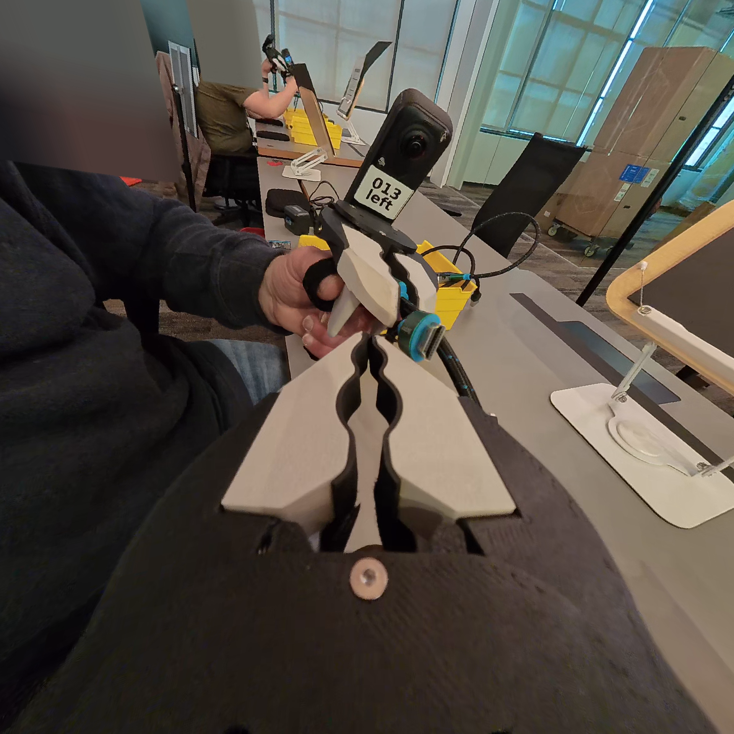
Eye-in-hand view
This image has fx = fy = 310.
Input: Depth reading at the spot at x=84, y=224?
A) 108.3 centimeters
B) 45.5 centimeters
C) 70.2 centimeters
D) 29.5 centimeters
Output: D) 29.5 centimeters
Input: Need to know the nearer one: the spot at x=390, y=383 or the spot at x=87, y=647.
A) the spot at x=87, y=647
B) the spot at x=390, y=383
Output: A) the spot at x=87, y=647
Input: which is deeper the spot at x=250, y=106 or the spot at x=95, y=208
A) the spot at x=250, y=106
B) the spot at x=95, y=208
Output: A) the spot at x=250, y=106
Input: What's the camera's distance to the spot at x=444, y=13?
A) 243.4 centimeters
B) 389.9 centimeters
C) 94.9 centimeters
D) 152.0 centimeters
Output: B) 389.9 centimeters
